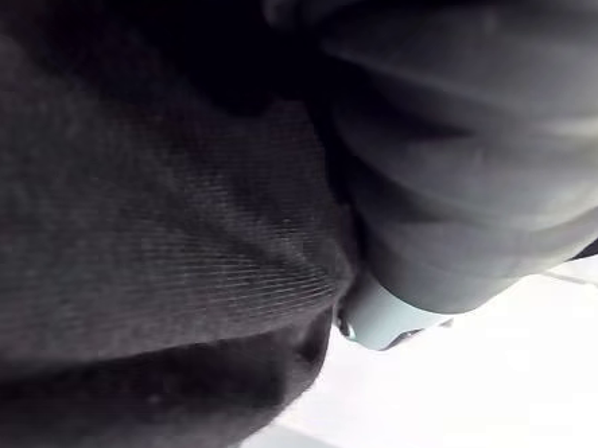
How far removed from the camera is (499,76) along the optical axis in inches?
1.95

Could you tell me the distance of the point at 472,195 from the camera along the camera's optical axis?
6.2cm

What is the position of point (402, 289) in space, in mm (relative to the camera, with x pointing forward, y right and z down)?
(83, 21, 14)

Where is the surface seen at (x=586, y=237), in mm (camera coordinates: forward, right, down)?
(67, 46, 2)

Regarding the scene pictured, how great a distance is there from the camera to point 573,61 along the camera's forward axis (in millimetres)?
47

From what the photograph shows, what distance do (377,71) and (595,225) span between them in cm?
4.1

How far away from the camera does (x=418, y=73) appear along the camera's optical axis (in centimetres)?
5.4

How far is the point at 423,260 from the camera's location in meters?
0.073

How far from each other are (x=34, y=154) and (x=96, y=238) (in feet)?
0.036

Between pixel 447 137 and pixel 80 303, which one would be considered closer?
pixel 80 303

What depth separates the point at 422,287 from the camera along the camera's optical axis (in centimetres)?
7.9

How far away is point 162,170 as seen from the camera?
53 millimetres

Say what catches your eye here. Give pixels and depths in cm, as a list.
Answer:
- black garment (81, 256): 4.1 cm

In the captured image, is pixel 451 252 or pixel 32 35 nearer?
pixel 32 35

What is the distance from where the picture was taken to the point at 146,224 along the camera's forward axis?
0.158 feet

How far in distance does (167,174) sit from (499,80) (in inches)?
1.65
